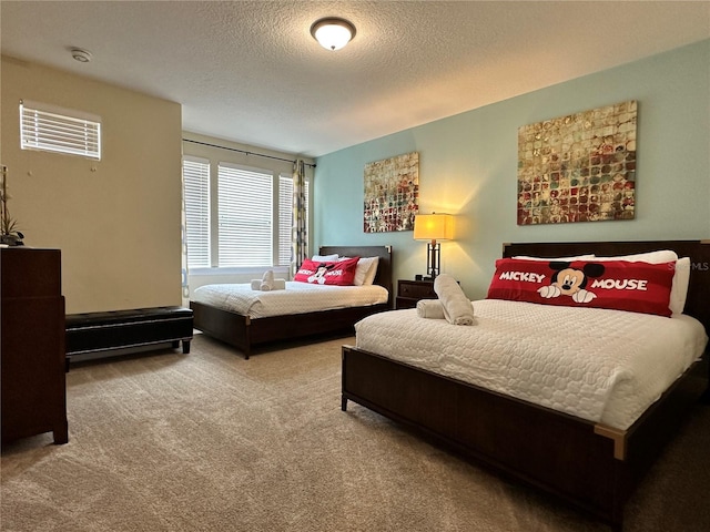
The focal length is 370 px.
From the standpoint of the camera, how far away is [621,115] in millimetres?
3119

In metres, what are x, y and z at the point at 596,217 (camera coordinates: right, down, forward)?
(2.12, -0.42, 3.29)

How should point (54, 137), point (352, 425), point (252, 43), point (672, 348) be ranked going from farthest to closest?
1. point (54, 137)
2. point (252, 43)
3. point (352, 425)
4. point (672, 348)

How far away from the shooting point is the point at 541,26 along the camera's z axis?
8.45ft

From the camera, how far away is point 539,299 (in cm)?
286

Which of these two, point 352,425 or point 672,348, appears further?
point 352,425

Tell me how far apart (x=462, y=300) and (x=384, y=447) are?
0.91 meters

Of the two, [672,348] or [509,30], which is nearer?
[672,348]

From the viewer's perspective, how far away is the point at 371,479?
1.73 m

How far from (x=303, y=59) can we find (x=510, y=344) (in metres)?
2.73

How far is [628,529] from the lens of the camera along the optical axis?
142cm

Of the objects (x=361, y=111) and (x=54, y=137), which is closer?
(x=54, y=137)

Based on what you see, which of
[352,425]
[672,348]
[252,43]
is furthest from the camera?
[252,43]

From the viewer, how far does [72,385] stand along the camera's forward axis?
2926 millimetres

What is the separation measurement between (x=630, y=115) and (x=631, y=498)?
2.89m

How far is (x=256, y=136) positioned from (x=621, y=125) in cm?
422

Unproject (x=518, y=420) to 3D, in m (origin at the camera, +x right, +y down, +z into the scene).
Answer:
(0.69, 0.66, 1.58)

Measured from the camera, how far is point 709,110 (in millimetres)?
2766

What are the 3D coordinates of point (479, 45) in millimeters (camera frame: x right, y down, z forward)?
(951, -1678, 2844)

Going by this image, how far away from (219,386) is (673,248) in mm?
3639

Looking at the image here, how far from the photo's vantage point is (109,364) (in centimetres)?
350

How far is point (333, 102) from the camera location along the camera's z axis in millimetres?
3980

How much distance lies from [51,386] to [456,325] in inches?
86.6
